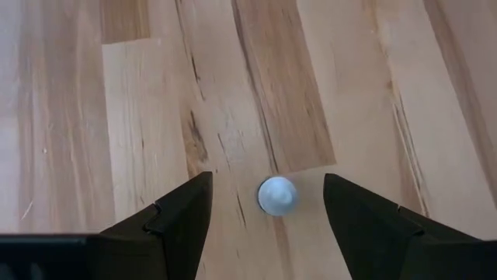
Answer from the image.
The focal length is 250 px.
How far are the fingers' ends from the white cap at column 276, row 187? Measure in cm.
0.3

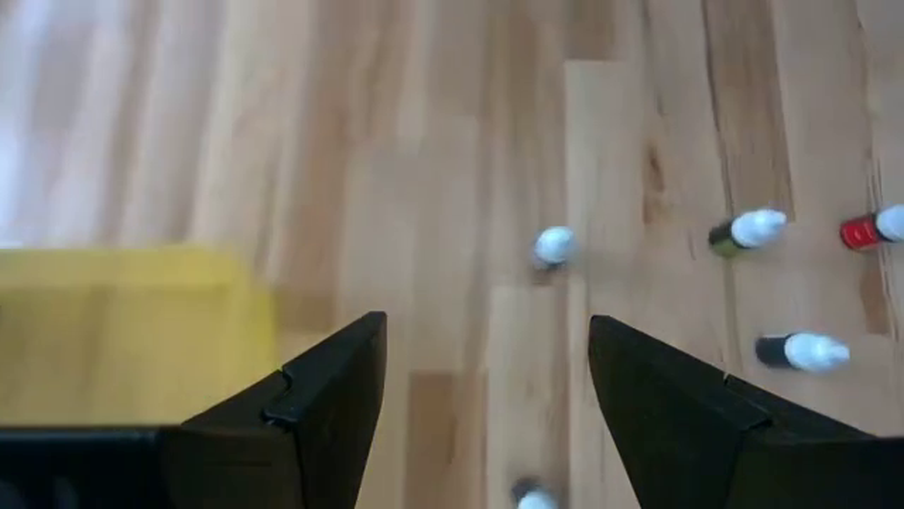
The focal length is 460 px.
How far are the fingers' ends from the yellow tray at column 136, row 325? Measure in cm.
24.6

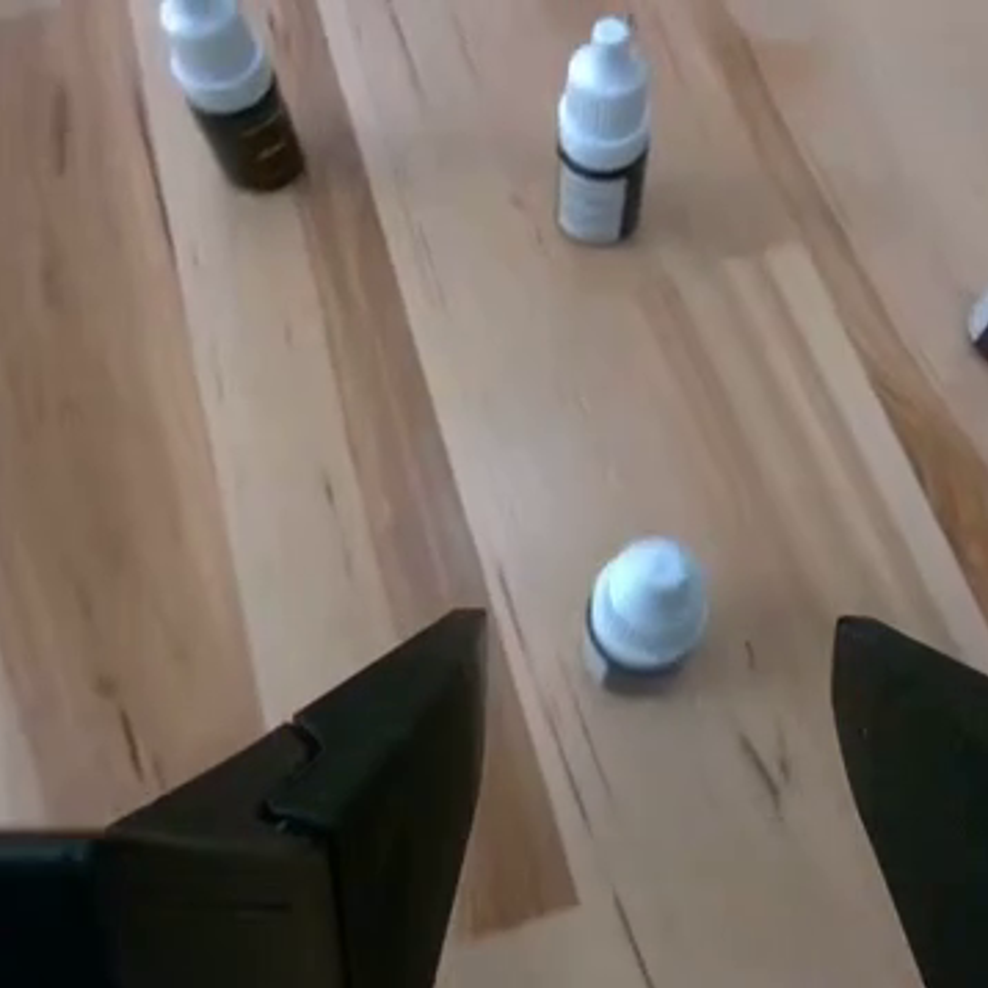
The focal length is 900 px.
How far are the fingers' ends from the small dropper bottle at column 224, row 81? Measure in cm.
14.3

